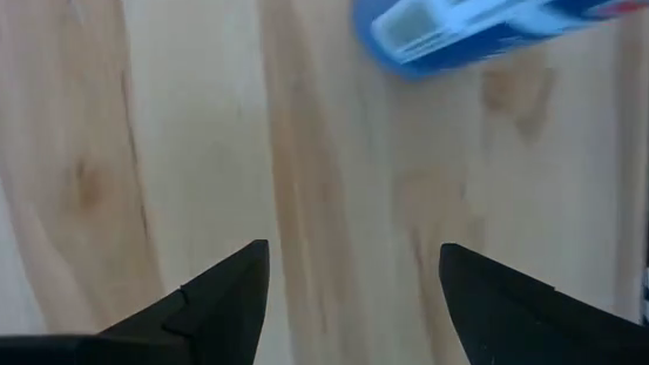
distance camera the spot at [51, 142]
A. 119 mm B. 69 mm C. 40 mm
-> A
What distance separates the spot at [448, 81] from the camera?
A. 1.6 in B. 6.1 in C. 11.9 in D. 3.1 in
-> B
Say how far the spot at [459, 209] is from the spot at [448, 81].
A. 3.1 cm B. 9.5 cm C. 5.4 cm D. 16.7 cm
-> C
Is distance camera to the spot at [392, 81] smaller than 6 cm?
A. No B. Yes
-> A
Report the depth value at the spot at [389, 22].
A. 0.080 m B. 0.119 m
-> B
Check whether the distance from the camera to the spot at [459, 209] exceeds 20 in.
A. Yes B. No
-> B
